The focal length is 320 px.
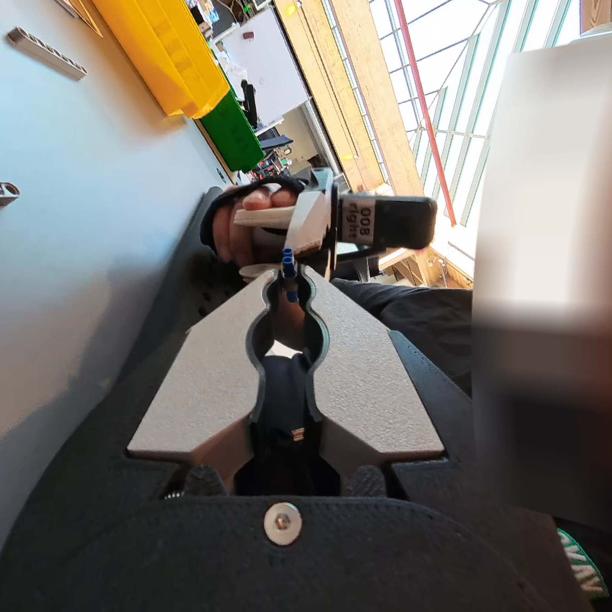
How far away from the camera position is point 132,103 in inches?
14.43

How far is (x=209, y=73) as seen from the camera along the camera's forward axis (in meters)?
0.455

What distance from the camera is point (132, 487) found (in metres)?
0.058

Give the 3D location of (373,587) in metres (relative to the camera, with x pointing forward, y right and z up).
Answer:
(0.045, 0.009, -0.038)

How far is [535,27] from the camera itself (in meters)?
4.632

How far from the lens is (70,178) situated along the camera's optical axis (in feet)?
0.628

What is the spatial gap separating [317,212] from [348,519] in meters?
0.157

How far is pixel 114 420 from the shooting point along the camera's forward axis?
69mm

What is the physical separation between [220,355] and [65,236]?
5.47 inches

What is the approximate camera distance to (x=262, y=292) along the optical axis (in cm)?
11.3

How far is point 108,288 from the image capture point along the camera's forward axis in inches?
6.96

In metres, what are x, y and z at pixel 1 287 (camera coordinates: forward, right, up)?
(0.119, -0.118, 0.007)

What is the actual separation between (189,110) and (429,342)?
1.561ft

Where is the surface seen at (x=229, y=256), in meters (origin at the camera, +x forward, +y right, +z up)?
(0.258, -0.063, 0.040)

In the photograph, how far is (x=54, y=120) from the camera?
0.203 metres
